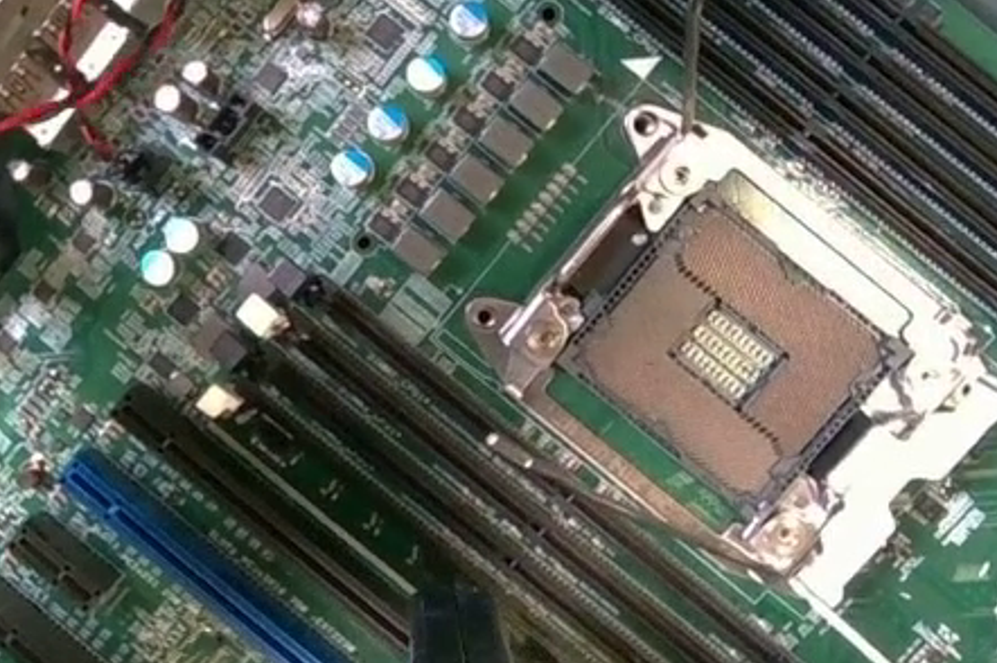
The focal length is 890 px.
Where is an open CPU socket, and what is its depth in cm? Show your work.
Location: (743, 346)
Endpoints: (627, 489), (852, 224)
Span in the image = sqrt((852 - 627)**2 + (489 - 224)**2) = 348 px
Physical span ~ 7.8 cm
Distance from the camera = focal length * physical span / span in the image = 890 * 7.8 / 348 = 19.9 cm
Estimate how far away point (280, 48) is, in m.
0.206
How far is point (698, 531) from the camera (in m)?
0.202
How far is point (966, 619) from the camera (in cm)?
20.1
